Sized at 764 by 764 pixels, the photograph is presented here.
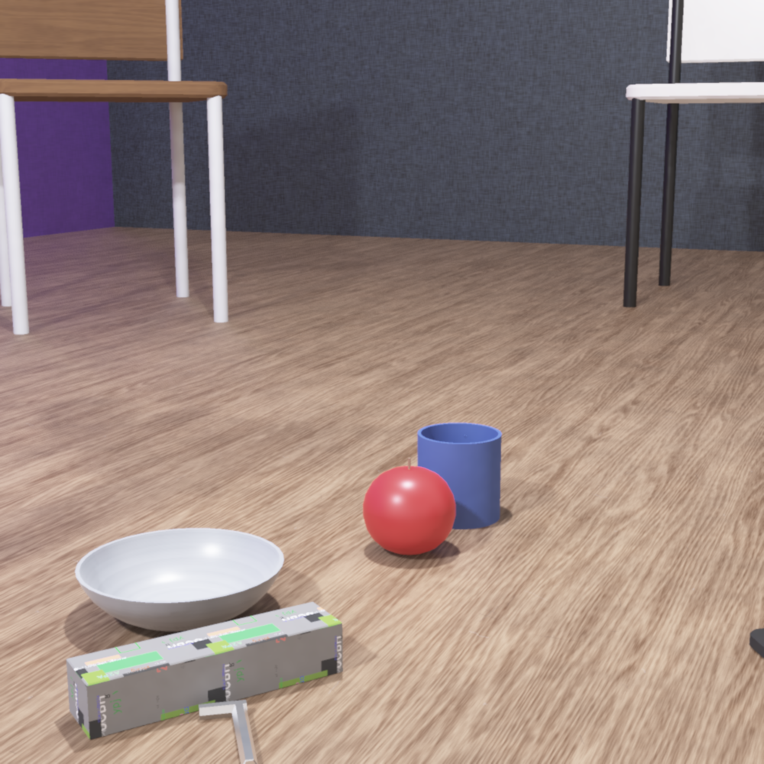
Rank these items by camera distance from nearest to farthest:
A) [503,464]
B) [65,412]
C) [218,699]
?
[218,699] → [503,464] → [65,412]

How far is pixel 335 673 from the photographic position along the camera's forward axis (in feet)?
2.667

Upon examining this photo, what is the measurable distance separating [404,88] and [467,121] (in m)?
0.258

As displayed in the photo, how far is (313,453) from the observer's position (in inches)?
53.91

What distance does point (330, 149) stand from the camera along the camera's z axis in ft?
13.620

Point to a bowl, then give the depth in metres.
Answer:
[179, 577], 0.966 metres

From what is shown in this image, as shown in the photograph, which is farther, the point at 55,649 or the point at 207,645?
the point at 55,649

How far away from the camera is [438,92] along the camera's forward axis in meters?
3.946

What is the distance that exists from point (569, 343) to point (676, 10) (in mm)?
1060

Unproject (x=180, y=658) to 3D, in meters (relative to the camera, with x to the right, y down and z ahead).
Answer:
(-0.129, 0.178, 0.752)

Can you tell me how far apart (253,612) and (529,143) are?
314.5cm

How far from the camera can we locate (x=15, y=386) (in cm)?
173.2

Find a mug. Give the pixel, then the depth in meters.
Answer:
(465, 468), 1.095 meters

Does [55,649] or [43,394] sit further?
[43,394]

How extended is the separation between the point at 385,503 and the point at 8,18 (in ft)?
5.984

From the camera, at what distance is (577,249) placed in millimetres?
3697

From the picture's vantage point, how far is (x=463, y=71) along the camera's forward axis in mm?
3898

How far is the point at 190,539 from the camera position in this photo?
3.226ft

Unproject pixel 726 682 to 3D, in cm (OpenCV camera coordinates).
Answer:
(23.6, 20.6, 80.0)
